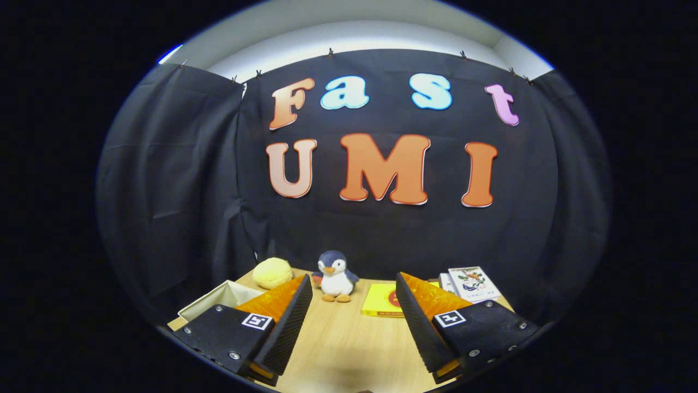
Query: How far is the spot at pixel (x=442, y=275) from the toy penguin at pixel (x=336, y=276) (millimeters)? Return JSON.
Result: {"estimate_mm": 420}
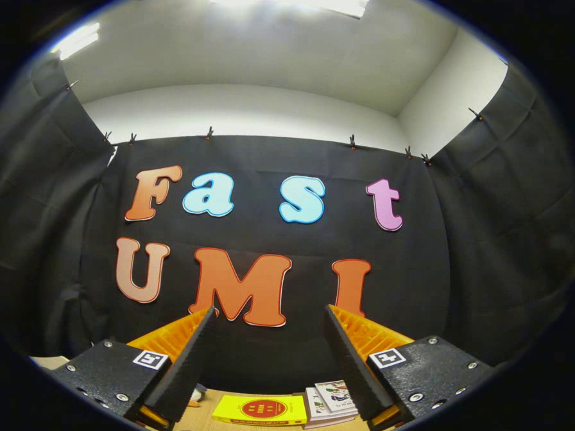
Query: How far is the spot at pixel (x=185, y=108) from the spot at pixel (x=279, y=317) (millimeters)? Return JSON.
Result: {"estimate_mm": 2399}
